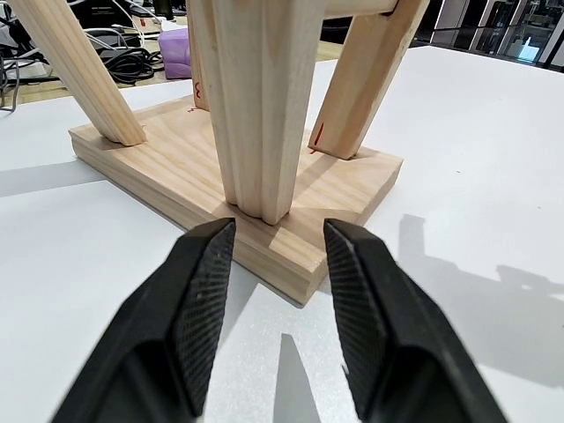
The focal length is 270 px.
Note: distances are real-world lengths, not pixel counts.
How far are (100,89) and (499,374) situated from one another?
0.278 meters

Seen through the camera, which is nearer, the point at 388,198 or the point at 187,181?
the point at 187,181

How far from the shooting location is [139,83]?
44.1cm

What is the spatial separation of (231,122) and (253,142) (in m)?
0.012

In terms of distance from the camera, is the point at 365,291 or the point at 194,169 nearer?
the point at 365,291

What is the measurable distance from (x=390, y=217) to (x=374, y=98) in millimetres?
86

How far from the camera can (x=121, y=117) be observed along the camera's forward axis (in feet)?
0.636

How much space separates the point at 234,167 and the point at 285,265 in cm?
5.5

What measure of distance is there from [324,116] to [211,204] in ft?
0.391

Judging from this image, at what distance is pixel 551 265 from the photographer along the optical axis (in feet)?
0.557

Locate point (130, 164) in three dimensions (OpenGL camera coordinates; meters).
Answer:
(-0.106, 0.039, -0.188)

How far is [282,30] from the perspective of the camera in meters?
0.085

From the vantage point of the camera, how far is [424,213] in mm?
206

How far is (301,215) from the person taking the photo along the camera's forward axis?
0.507 ft

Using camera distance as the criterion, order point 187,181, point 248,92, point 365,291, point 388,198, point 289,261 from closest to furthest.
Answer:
point 365,291
point 248,92
point 289,261
point 187,181
point 388,198

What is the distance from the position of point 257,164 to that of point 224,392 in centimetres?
9.7

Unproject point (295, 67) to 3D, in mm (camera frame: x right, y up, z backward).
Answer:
(5, 52, -92)

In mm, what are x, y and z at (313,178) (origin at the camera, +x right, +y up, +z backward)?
(23, 29, -189)

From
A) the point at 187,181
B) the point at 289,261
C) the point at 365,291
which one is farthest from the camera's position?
the point at 187,181

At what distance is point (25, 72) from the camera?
1.381 ft

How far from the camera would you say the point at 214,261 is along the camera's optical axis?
0.077 m

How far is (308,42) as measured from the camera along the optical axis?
90 millimetres

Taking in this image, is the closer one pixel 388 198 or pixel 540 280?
pixel 540 280
